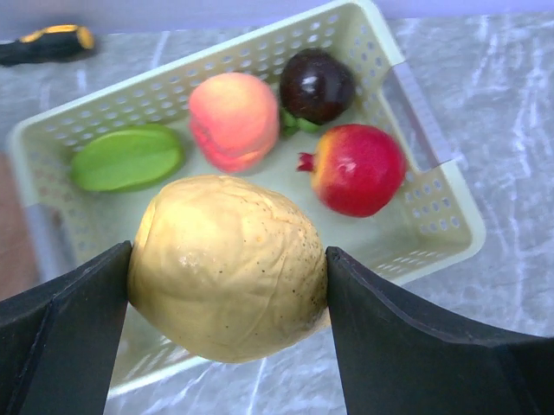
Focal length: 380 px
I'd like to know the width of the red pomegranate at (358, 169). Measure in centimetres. I'd put it at 7.1 cm.
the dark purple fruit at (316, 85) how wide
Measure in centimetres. Roughly 6.2 cm.
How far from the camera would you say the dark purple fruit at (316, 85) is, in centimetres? 29.6 cm or so.
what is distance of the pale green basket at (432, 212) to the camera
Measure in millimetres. Around 288 mm.
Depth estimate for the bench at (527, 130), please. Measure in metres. It's about 0.342 m away.
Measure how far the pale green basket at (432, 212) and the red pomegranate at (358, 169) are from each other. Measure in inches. Around 2.7 in, point to point.
